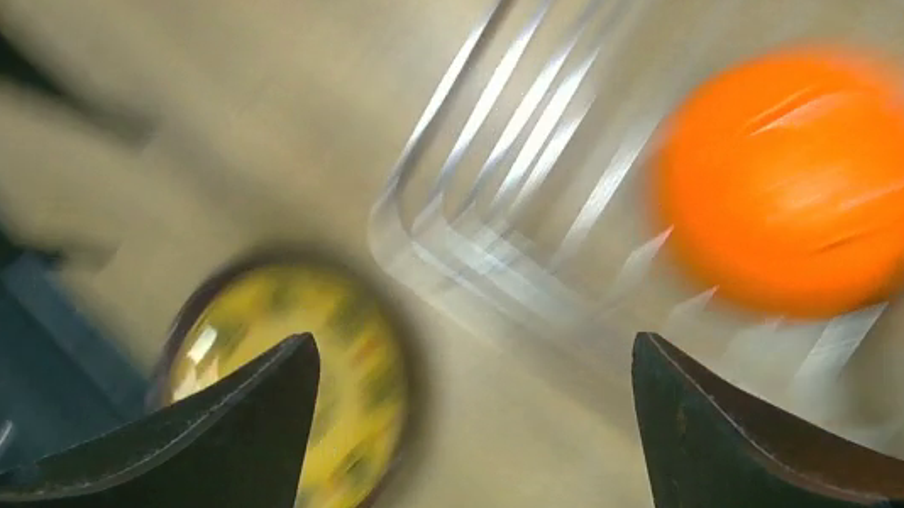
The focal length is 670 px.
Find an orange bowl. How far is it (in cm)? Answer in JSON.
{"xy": [801, 182], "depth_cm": 23.9}
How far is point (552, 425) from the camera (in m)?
0.336
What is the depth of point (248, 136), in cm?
38.6
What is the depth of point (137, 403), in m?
0.399
